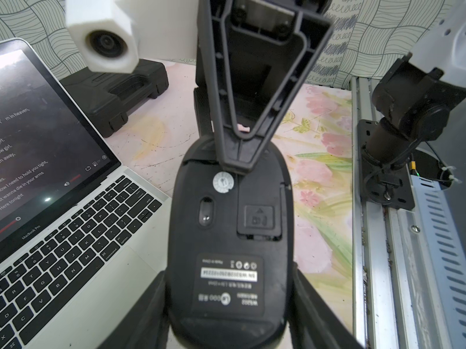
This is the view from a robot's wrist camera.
[request] What gripper opening do I need for the printed label at pixel (228,273) in millimeters?
[reply] 27 mm or so.
[request] Let me check the distance from the black oval plastic mouse at pixel (224,211) to the printed label at pixel (228,273). Give it in millimeters.
[reply] I get 23 mm.
[request] Is it the round white sticker at pixel (222,181) or the slim silver laptop at pixel (78,271) that's closer to the camera?
[reply] The round white sticker sits closer.
